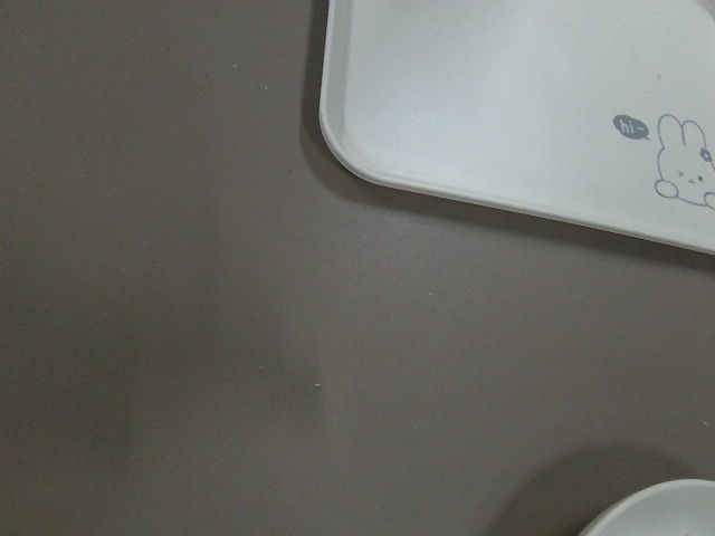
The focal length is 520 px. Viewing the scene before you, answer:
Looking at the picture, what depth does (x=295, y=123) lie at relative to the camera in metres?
0.251

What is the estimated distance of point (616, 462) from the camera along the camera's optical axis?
26.3cm

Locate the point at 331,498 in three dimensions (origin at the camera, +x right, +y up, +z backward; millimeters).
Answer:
(-11, -94, -214)

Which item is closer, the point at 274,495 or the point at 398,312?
the point at 274,495

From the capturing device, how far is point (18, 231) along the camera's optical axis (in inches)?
7.88

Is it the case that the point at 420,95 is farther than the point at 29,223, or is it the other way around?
the point at 420,95

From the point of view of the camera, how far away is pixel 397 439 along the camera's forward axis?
0.751 ft

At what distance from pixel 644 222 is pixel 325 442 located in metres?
0.226

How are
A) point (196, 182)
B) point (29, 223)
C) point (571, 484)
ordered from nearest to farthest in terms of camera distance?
point (29, 223), point (196, 182), point (571, 484)

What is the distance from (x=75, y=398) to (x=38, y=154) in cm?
9.9

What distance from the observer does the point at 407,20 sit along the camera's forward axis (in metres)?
0.289

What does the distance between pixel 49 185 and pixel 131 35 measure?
81mm

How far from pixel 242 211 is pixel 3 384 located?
4.39 inches

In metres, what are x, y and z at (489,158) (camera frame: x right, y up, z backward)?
(0.072, 0.062, -0.283)

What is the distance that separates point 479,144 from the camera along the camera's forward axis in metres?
0.283

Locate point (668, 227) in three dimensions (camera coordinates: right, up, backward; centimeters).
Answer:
(18.7, 2.6, -31.2)

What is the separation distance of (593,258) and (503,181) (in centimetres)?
6.9

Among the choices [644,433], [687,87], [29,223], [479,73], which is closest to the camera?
[29,223]

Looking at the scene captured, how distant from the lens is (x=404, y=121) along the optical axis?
10.67 inches

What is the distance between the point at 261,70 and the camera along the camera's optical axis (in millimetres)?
253

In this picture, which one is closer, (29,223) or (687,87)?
(29,223)

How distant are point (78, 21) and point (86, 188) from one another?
79mm

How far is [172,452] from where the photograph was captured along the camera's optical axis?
199mm
